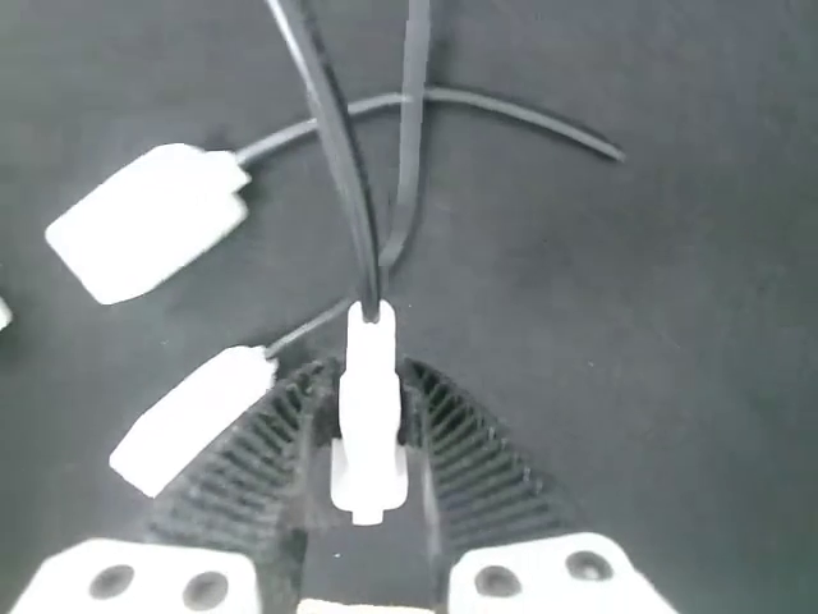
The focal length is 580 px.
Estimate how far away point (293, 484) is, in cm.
9.0
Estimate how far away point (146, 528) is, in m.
0.081
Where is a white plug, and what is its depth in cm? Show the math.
Pixel: (368, 441)
Opposite edges: (338, 413), (401, 413)
Size in pixels = 401 - 338 = 63 px
Actual size: about 1.3 cm
Depth = focal length * actual size / size in pixels = 580 * 1.3 / 63 = 12.0 cm
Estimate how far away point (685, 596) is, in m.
0.222
